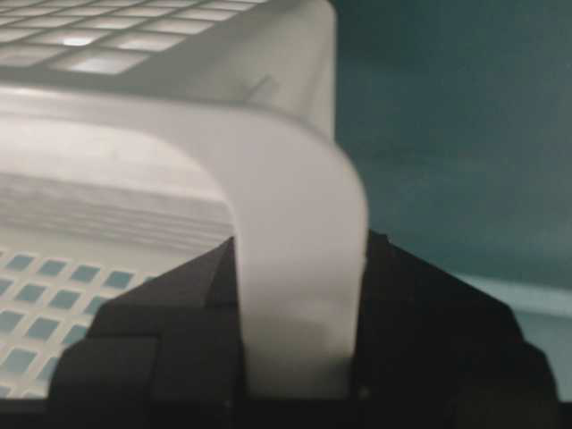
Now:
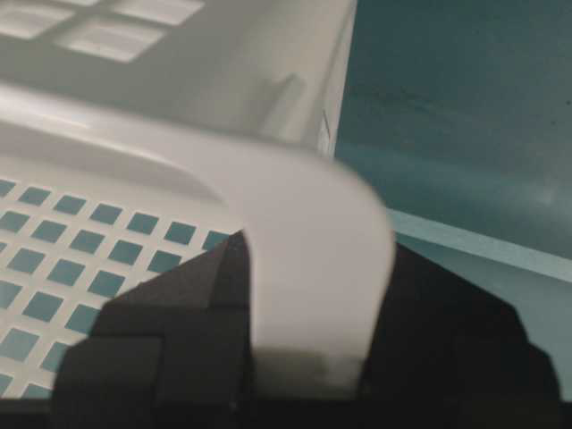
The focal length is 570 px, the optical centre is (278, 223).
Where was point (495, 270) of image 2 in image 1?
[549, 324]
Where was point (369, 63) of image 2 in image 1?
[354, 123]
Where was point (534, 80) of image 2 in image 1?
[550, 112]
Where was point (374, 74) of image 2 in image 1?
[362, 134]
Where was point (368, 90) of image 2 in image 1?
[360, 152]
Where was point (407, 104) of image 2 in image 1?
[407, 160]
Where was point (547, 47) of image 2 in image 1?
[557, 73]
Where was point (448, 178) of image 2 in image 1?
[471, 233]
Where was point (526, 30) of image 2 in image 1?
[528, 58]
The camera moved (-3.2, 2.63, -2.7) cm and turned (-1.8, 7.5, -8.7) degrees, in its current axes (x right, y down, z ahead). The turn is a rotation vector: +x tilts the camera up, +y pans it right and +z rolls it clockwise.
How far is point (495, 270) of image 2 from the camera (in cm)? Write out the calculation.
In image 1: (549, 324)
Lens distortion: small
Corrected for the turn = (549, 324) rotated by (1.8, -7.5, 8.7) degrees = (446, 333)
Disparity in y = 333 − 270 = 63 px
Pixels from centre = 333 − 223 = 110 px
Depth = (focal length × move down − pixels from centre × move ahead) / disparity = (570 × 2.63 − 110 × (-2.7)) / 63 = (1499.1 − (-297)) / 63 = 1796.1 / 63 = 28.5 cm
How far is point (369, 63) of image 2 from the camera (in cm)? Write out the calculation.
In image 1: (354, 123)
Lens distortion: small
Corrected for the turn = (354, 123) rotated by (1.8, -7.5, 8.7) degrees = (295, 113)
Disparity in x = 295 − 369 = -74 px
Pixels from centre = 295 − 278 = 17 px
Depth = (focal length × move right − pixels from centre × move ahead) / disparity = (570 × (-3.2) − 17 × (-2.7)) / (-74) = (-1824 − (-45.9)) / (-74) = -1778.1 / (-74) = 24.0 cm
